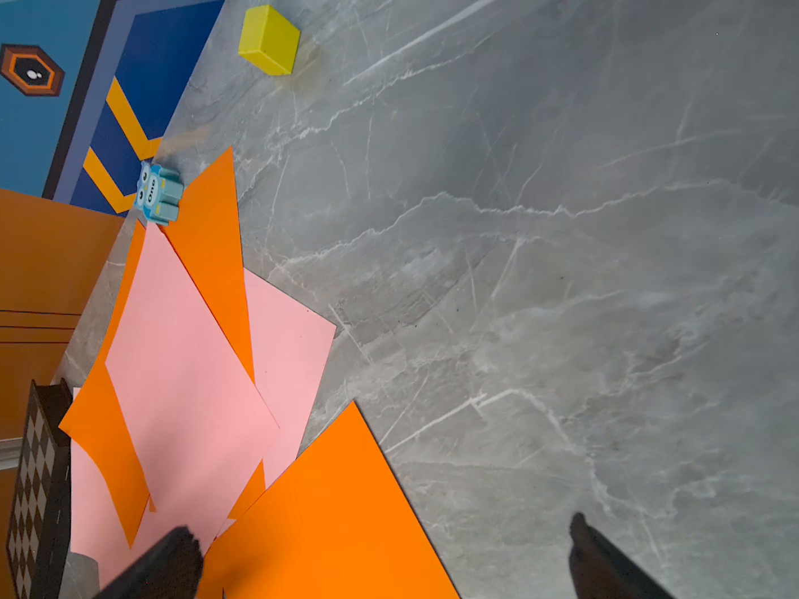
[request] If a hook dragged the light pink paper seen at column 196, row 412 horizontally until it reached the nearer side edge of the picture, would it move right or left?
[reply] Left.
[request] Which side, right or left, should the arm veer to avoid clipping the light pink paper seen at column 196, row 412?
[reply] Right.
